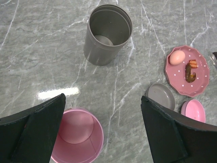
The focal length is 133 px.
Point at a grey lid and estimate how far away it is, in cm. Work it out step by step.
Location: (160, 96)
Edges: (149, 87), (175, 102)
Span in the image = sqrt((175 - 149)**2 + (102 - 87)**2) = 30 px
Actual span ~ 10.1 cm
Distance from the camera = focal length * actual span / span in the image = 133 * 10.1 / 30 = 44.8 cm
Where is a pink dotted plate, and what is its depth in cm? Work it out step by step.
Location: (179, 83)
Edges: (169, 53), (205, 89)
Span in the image = sqrt((205 - 169)**2 + (89 - 53)**2) = 51 px
Actual span ~ 19.4 cm
Distance from the camera = focal length * actual span / span in the image = 133 * 19.4 / 51 = 50.6 cm
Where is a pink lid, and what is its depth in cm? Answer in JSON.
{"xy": [193, 110], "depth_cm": 49.1}
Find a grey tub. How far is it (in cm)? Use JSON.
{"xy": [106, 34], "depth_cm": 42.4}
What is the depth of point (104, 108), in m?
0.421
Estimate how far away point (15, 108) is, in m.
0.363
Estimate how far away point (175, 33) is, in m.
0.535
